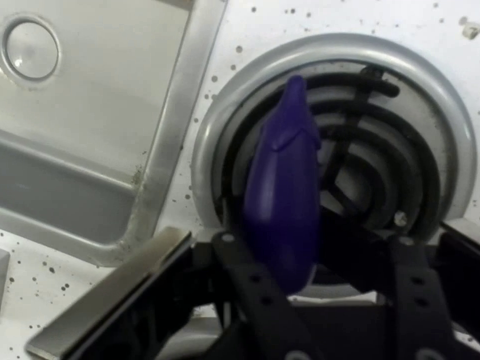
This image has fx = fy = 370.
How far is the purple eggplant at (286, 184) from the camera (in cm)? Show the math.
Real size ≈ 2.7 cm
Edge pixels: (246, 184), (319, 185)
Size in pixels = √((319 − 246)² + (185 − 184)²) = 73 px
Distance from the camera = focal length × real size / size in pixels = 370 × 2.7 / 73 = 13.7 cm
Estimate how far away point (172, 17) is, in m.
0.231
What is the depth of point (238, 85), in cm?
17.0
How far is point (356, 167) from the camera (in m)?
0.169
